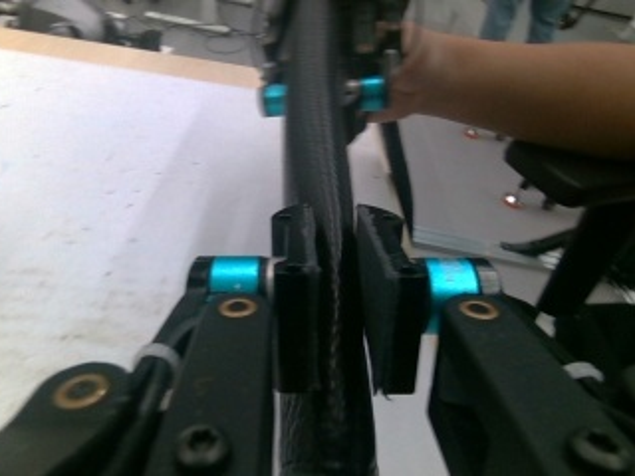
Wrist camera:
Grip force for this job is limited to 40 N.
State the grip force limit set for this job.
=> 40 N
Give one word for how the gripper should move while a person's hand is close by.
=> Slowly
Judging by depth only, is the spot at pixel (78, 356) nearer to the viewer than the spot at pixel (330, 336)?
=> No
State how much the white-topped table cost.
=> The photo doesn't show what the table cost, so I can't tell.
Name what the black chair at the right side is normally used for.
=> Sitting on
